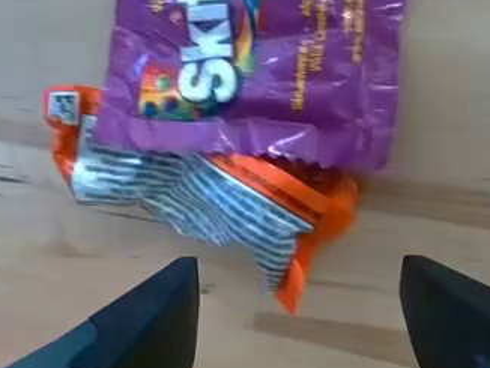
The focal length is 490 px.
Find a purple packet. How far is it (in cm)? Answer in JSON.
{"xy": [262, 26], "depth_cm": 11.5}
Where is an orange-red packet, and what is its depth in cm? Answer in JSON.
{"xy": [223, 200], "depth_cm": 11.4}
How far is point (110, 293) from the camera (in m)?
0.15
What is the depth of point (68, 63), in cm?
13.8
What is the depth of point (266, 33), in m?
0.11
